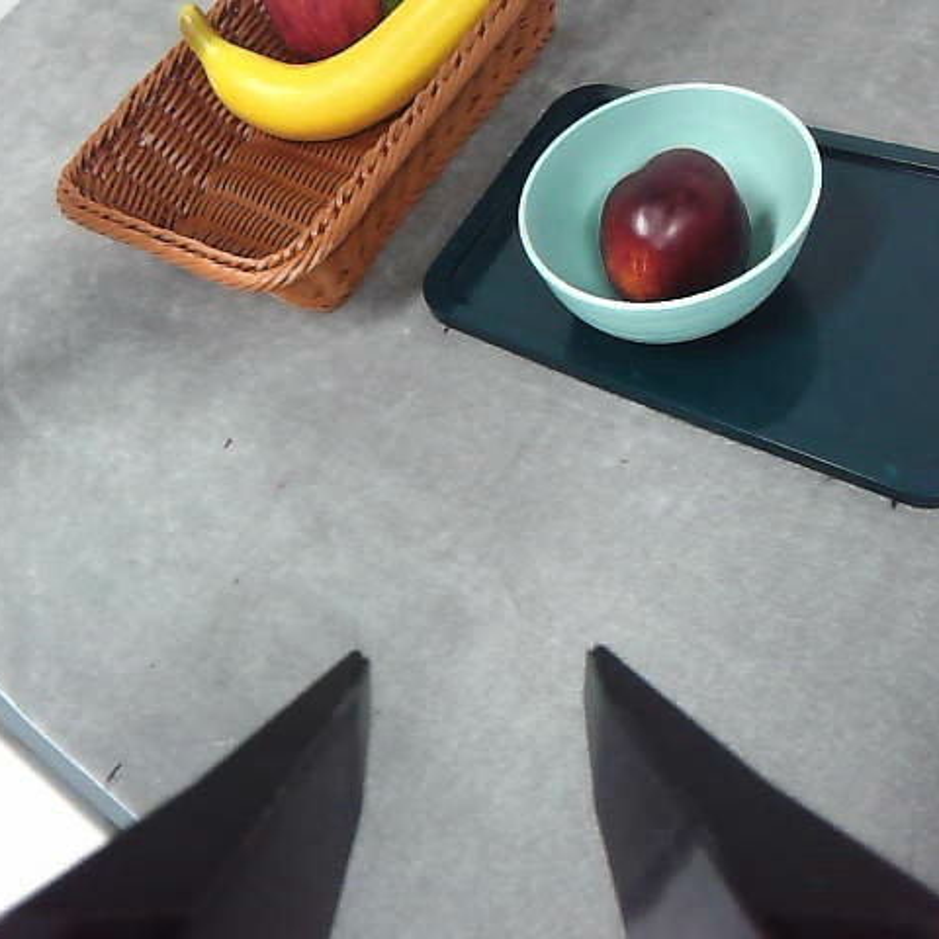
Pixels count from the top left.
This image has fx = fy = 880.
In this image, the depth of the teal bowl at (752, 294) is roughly 339 mm.
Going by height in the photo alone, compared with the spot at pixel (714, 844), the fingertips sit higher.
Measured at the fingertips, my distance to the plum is 272 mm.
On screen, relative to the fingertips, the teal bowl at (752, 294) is higher.
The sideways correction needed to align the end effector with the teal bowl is 106 mm right.
